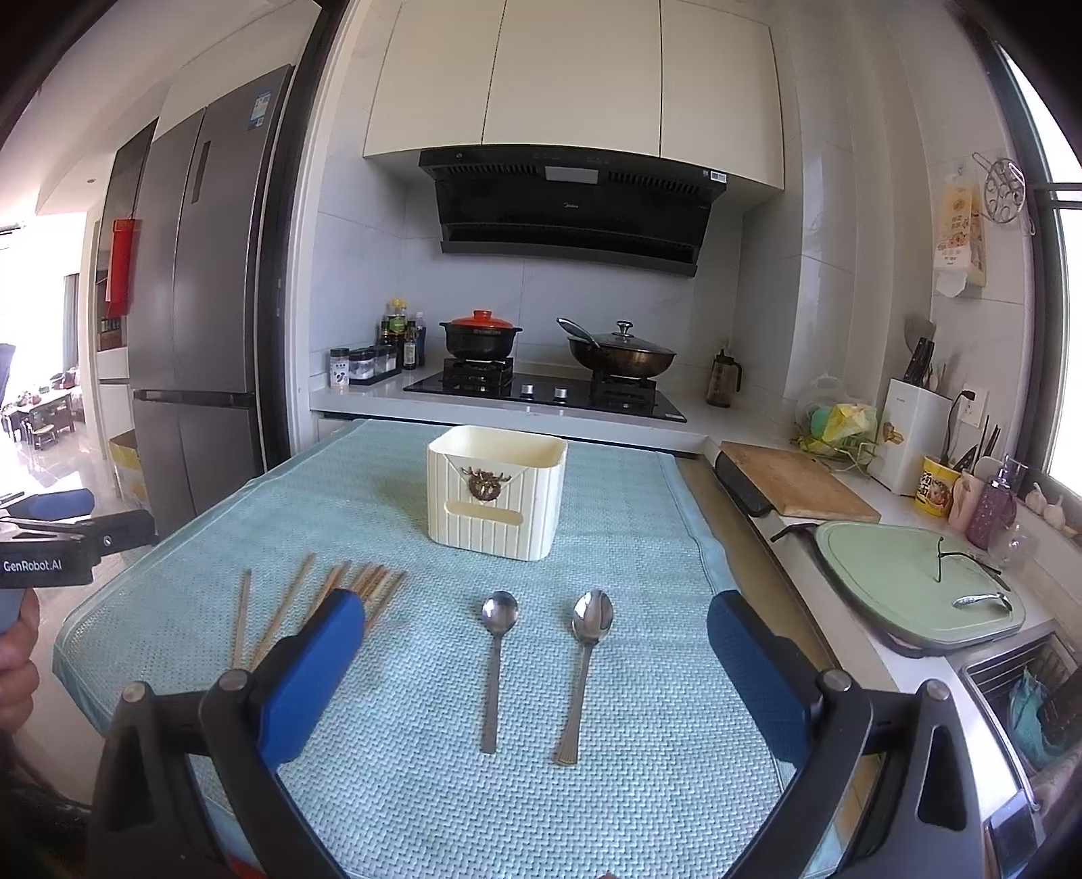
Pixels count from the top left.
1. Which half of the photo should I crop off to keep the part of the cutting board located at (798, 484), left or right?
left
2. For the quickest grab of the cutting board located at (798, 484), should the gripper parked at the right or left edge of the picture be used?
right
